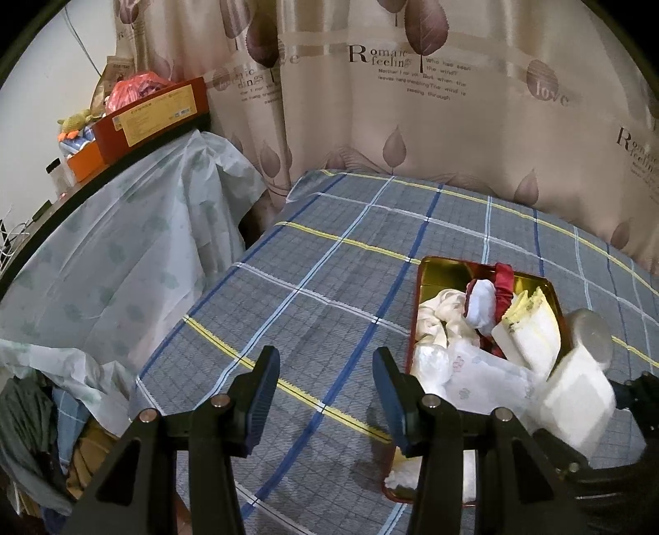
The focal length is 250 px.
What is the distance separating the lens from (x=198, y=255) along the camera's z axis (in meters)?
0.66

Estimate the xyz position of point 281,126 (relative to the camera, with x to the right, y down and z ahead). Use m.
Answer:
(-0.090, -0.323, 0.441)

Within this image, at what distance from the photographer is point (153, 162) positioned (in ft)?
1.62

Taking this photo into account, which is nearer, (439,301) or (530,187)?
(439,301)

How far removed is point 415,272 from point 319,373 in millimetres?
174

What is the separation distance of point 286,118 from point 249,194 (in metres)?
0.40

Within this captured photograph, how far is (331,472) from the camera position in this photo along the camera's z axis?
165 millimetres

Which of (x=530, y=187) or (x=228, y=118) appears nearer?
(x=530, y=187)

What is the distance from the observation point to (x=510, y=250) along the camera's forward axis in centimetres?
31.0

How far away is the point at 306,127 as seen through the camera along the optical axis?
1.463 feet

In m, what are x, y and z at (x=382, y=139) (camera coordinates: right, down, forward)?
(0.119, -0.301, 0.457)

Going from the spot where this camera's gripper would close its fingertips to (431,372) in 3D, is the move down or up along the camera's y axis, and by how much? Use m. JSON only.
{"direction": "down", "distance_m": 0.032}

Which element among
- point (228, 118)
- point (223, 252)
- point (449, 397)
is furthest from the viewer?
point (223, 252)

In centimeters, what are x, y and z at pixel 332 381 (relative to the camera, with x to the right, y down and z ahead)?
(0.7, 9.1, 22.3)

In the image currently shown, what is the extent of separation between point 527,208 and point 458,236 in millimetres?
208

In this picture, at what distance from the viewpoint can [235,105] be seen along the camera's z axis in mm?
530

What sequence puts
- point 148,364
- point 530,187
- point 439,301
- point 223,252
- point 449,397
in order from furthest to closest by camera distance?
point 223,252 → point 530,187 → point 148,364 → point 439,301 → point 449,397

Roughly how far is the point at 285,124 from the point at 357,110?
6.00 inches

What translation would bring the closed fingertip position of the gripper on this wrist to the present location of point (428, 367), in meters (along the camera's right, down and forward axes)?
(0.077, 0.028, 0.041)

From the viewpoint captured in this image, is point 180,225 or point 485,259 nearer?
point 485,259

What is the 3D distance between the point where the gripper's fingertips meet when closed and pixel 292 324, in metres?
0.15

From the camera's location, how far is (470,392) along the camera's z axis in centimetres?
15.5

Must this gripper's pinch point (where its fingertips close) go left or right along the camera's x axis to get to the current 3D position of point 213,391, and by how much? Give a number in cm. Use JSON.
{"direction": "left", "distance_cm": 11.3}

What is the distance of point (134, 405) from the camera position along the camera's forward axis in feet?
0.69

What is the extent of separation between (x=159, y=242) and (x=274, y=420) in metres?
0.61

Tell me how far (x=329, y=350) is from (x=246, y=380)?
0.539ft

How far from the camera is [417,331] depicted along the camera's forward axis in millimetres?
202
